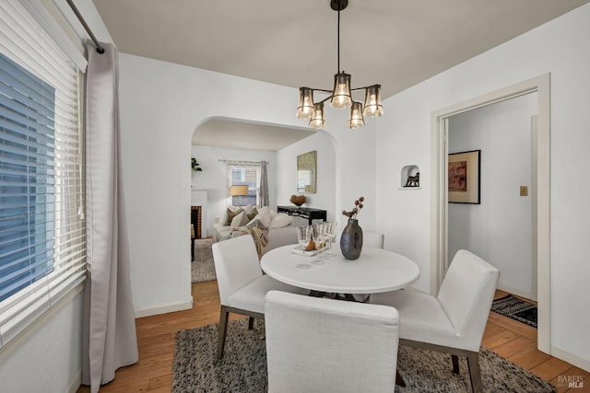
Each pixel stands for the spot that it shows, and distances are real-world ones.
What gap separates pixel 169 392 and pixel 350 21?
8.76 feet

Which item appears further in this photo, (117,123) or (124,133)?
(124,133)

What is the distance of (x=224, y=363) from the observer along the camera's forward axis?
181cm

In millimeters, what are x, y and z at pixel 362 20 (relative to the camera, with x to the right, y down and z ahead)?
(482, -1251, 1907)

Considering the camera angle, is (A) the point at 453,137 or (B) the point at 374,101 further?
(A) the point at 453,137

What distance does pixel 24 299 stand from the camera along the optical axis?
1.08 meters

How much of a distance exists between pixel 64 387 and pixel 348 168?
3155 mm

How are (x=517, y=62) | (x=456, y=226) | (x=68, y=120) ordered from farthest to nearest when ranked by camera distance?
1. (x=456, y=226)
2. (x=517, y=62)
3. (x=68, y=120)

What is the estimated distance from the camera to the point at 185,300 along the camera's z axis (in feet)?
8.74

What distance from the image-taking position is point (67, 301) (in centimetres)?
140

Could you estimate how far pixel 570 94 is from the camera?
1.84 m

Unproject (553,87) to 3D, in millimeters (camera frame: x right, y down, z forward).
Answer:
(1857, -781, 1928)

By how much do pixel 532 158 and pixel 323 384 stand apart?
332cm

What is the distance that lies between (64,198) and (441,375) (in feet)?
8.14

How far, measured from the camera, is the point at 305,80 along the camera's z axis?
2924 mm

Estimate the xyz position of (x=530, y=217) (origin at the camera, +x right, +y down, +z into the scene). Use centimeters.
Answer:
(258, 23, 294)

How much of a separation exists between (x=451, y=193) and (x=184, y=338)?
3.61 m

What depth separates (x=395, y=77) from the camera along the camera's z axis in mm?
2877

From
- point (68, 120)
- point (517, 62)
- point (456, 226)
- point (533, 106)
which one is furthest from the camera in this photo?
point (456, 226)

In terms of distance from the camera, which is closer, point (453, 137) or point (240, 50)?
point (240, 50)

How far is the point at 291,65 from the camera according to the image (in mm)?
2602

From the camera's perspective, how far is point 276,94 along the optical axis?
3074 mm

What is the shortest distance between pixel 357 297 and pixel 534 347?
1320 millimetres
